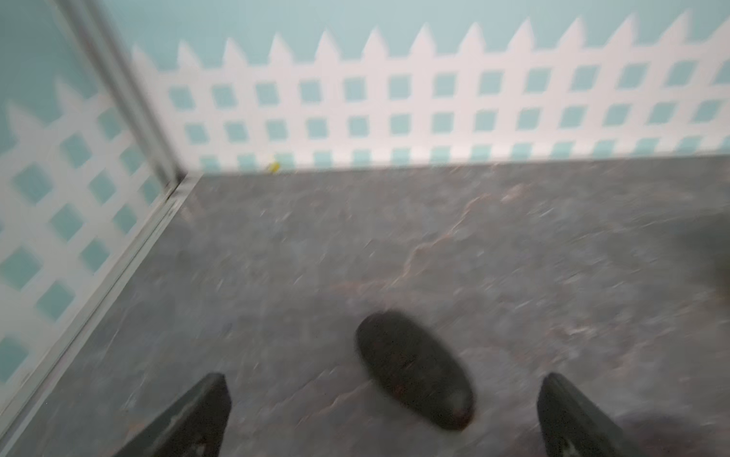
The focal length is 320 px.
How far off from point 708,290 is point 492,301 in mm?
192

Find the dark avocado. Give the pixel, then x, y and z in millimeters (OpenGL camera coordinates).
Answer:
(414, 371), at (33, -86, -214)

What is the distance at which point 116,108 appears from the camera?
0.43m

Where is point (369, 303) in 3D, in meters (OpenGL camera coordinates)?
(0.006, -0.064, -0.305)

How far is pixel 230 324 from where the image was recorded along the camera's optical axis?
303 millimetres

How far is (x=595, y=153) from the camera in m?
0.46

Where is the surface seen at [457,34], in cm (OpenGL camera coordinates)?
(11.2, 22.0, -37.7)

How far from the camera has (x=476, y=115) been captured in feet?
1.45

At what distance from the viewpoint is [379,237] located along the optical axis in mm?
360

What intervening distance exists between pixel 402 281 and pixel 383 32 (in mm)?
278

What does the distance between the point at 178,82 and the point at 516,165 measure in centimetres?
46.6

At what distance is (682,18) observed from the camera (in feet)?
1.15

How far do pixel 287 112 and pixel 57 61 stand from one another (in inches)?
9.69

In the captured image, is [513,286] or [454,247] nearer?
[513,286]

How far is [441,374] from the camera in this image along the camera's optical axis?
21.2cm

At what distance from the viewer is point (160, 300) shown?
1.077 ft

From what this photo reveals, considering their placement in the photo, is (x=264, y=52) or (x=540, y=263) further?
(x=264, y=52)

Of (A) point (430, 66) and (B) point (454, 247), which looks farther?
(A) point (430, 66)
